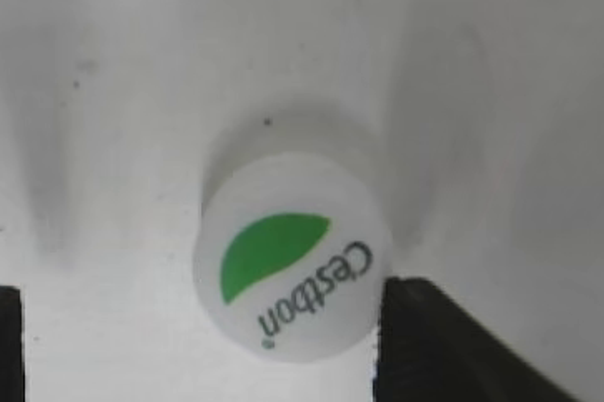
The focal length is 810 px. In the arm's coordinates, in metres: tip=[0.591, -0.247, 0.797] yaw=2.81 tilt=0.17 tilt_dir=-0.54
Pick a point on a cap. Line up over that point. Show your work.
Cap: pixel (293, 254)
Spot straight below the gripper: (205, 328)
Gap right in the picture ≈ 0.012 m
Gap up in the picture ≈ 0.014 m
Picture right, in the arm's axes = (cos(yaw), sin(yaw)) = (cos(2.81), sin(2.81)) = (-0.946, 0.326)
Picture up, in the arm's axes = (-sin(yaw), cos(yaw)) = (-0.326, -0.946)
Move = gap right * picture right + gap up * picture up = 0.012 * (-0.946, 0.326) + 0.014 * (-0.326, -0.946) = (-0.016, -0.009) m
Goal = tip + move = (0.591, -0.247) + (-0.016, -0.009) = (0.575, -0.256) m
Distance to move = sqrt((-0.016)^2 + (-0.009)^2) = 0.018 m
Lined up already (within 0.02 m)? 0.018 < 0.02, so yes
